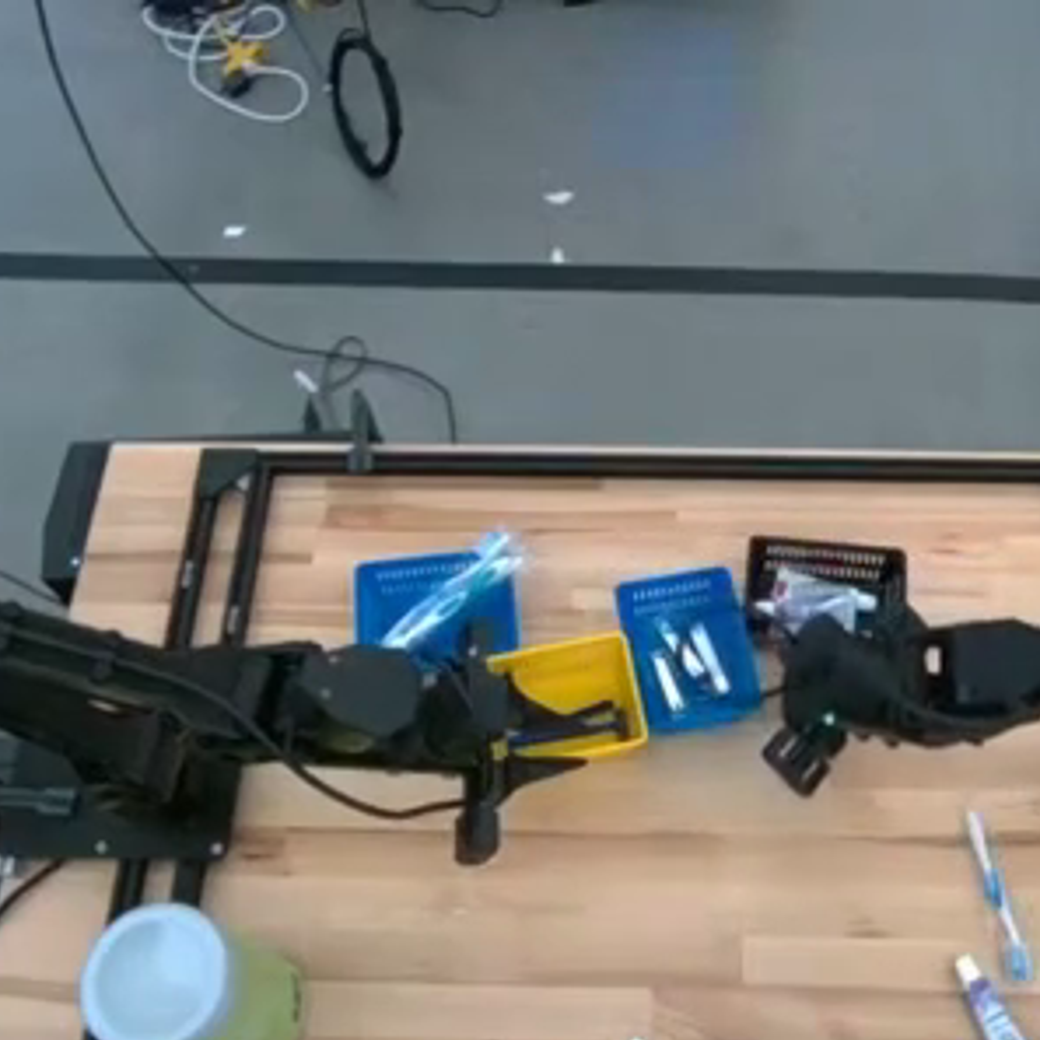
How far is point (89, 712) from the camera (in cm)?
86.9
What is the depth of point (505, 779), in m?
0.808
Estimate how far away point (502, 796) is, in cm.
81.1
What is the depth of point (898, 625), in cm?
93.9
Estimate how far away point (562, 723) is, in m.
0.856
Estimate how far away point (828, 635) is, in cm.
89.5
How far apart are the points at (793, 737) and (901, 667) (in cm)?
13.6
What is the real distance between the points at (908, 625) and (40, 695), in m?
0.685
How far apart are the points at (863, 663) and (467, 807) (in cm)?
29.8
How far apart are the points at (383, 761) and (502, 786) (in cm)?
8.6
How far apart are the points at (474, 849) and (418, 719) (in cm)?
10.0
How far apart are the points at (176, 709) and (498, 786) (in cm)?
22.3
